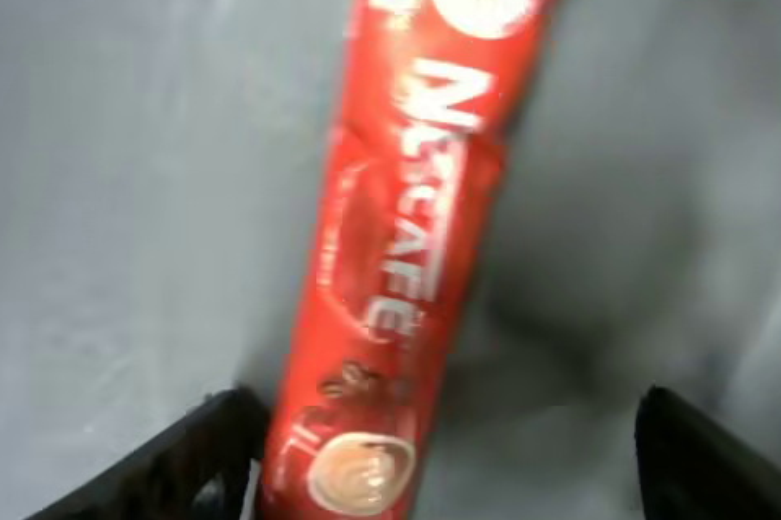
How far across, left or right, is the red sachet seen at x=398, y=246 from the jaws? Give it in centimeters. Return JSON. Use signs: + is right.
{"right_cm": -0.6}

Give the depth of the red sachet seen at x=398, y=246 relative to the camera. Give it in centimeters. Return JSON.
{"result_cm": 7.8}

The red sachet seen at x=398, y=246 relative to the end effector axis, up/down, as seen from the wrist camera? Give it in centimeters. Return JSON. Use signs: + is down.
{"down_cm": -3.6}

